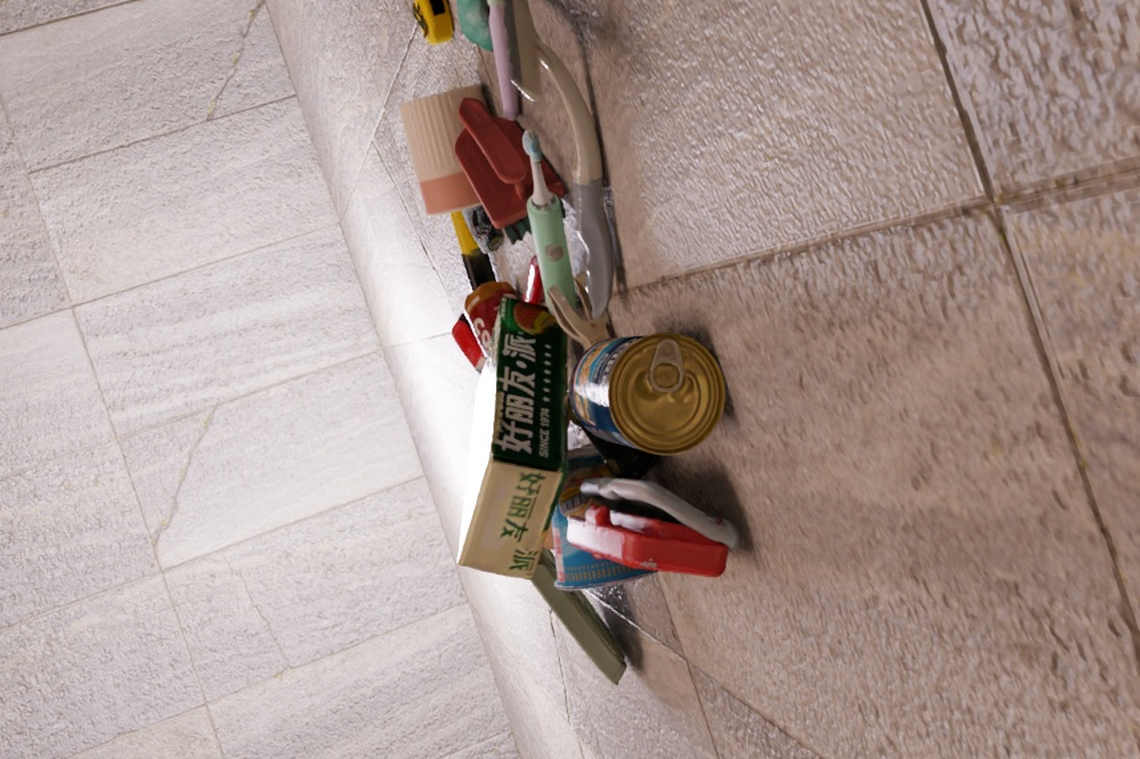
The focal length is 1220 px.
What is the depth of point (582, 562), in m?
0.979
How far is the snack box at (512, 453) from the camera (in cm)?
100.6
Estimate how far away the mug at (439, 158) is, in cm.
114.0
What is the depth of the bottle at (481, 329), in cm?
122.0
